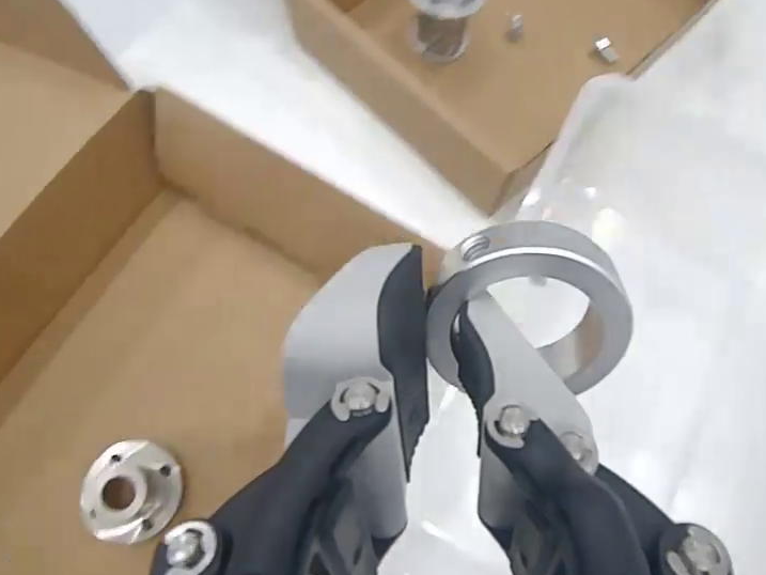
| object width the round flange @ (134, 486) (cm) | 5.6 |
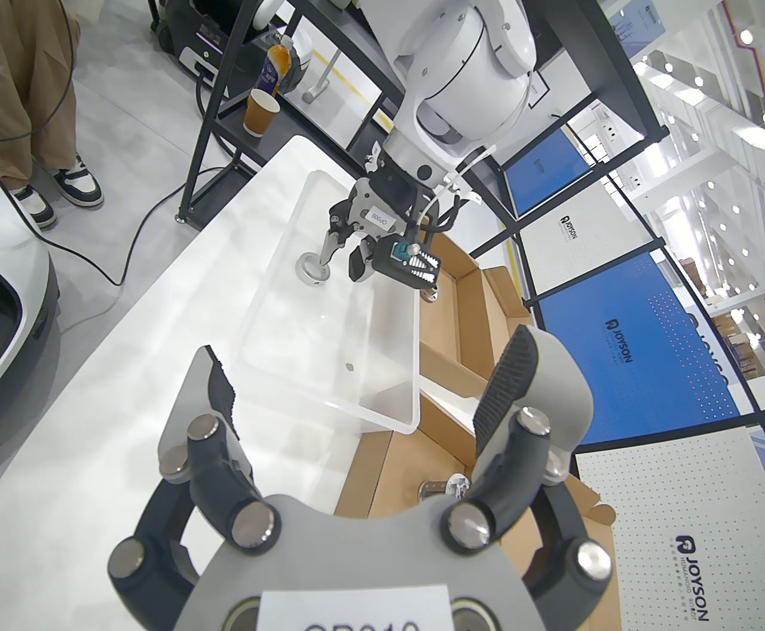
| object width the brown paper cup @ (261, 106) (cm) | 6.8 |
